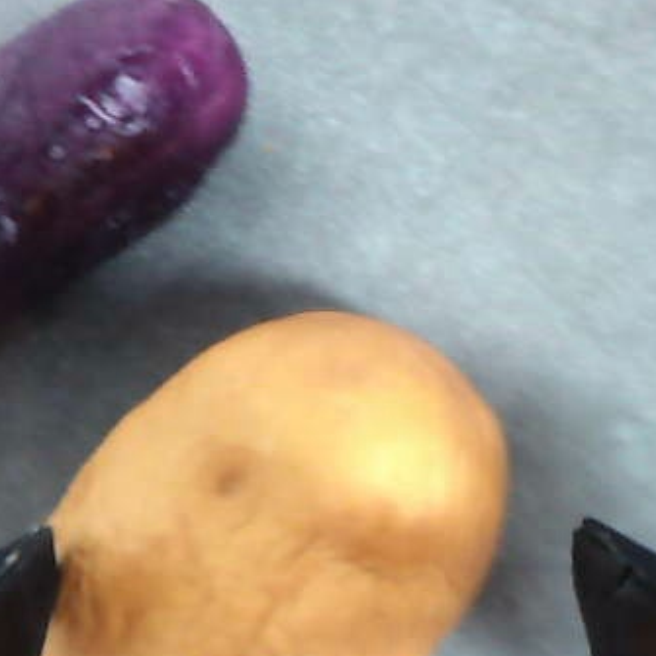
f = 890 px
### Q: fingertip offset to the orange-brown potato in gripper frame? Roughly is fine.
left: 5 millimeters, up: 3 millimeters, back: 3 millimeters

